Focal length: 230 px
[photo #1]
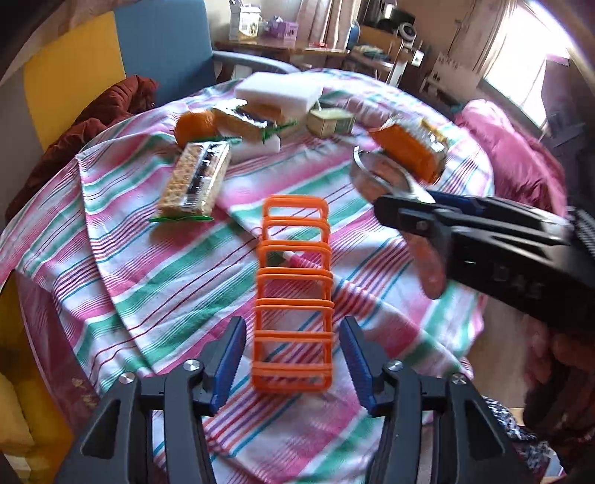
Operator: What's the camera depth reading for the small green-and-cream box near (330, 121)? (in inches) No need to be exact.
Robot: about 10 inches
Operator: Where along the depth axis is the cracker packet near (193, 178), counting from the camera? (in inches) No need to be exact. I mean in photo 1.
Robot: about 7 inches
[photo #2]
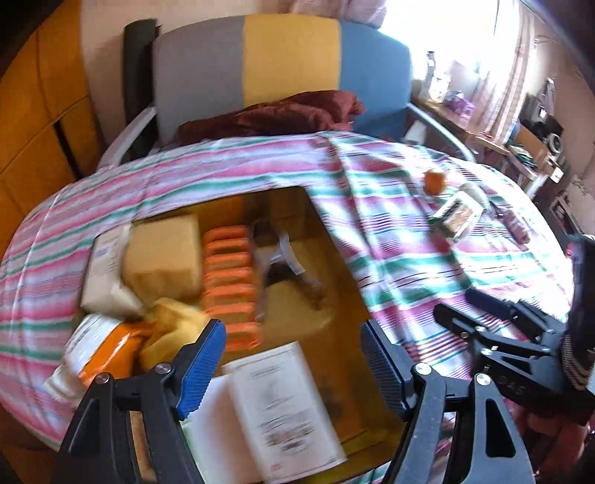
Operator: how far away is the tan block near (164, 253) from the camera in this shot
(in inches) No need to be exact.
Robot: about 7 inches
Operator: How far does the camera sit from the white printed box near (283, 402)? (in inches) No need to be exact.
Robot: about 5 inches
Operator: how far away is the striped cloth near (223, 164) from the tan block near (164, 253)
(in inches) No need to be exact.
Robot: about 9 inches
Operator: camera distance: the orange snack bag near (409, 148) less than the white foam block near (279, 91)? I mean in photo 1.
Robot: no
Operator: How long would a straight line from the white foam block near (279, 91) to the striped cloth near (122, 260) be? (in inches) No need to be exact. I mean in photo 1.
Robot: about 9 inches
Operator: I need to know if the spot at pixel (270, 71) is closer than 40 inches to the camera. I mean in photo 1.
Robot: yes
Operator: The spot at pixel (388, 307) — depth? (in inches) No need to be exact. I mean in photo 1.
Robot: about 6 inches
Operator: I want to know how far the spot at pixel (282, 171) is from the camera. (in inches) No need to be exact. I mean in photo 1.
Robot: about 9 inches
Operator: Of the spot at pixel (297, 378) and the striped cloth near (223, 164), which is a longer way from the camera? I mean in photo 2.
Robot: the striped cloth near (223, 164)
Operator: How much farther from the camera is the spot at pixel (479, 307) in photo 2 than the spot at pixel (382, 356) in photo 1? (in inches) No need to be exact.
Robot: 5 inches
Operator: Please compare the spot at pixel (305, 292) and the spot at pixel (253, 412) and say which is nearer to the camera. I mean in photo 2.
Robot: the spot at pixel (253, 412)
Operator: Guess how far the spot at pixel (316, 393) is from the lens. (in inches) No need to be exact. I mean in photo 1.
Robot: about 5 inches
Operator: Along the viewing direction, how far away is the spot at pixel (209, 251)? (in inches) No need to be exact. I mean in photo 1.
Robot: about 7 inches
